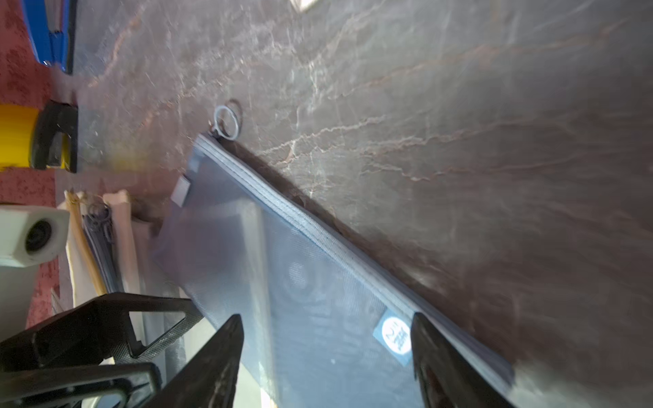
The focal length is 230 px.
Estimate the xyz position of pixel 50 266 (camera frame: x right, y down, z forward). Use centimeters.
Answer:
(-61.4, 14.1, 51.6)

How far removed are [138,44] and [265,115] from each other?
0.206 m

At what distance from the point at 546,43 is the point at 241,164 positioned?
0.159 metres

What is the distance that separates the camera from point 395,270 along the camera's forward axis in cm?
11.8

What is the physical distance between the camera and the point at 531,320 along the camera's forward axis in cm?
9.1

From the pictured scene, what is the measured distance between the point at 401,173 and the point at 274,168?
0.273ft

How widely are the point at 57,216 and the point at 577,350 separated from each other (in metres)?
0.287

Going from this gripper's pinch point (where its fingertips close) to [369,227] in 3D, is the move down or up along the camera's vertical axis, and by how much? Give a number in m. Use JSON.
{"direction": "up", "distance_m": 0.036}

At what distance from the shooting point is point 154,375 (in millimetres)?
118

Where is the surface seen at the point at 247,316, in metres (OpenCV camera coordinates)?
(-0.058, 0.085, 0.178)

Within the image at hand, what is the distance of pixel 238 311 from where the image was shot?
183 millimetres

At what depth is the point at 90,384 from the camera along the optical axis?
0.352ft

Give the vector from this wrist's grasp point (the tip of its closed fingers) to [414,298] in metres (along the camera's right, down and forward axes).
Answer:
(0.044, -0.006, 0.014)

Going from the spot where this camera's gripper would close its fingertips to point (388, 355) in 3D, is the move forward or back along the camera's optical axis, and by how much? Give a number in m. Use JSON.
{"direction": "forward", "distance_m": 0.027}

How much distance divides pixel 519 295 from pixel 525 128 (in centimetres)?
6.2

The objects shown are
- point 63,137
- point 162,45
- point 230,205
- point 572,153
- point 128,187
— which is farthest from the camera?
point 63,137

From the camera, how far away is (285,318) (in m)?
0.157

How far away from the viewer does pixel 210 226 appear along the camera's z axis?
0.194 metres

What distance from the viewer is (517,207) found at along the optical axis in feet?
0.299

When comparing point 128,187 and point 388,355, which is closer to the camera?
point 388,355

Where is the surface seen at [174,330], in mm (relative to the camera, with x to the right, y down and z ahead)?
(-124, 103, 193)

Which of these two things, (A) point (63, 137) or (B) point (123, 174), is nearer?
(B) point (123, 174)

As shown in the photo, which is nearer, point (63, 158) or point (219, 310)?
point (219, 310)

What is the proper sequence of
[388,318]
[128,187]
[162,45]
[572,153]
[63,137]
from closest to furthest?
1. [572,153]
2. [388,318]
3. [162,45]
4. [128,187]
5. [63,137]

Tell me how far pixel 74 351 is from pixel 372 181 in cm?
22.9

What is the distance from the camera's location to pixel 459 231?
0.102 meters

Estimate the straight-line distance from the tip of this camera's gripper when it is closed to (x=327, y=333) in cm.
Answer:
5.2
